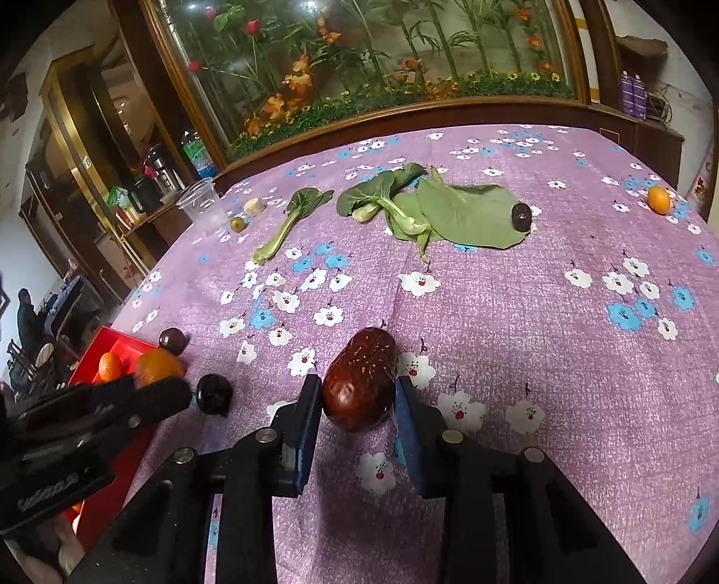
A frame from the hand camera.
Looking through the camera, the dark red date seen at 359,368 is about 11 centimeters away.
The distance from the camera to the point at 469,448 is 7 centimeters.
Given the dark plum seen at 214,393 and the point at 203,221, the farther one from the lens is the point at 203,221.
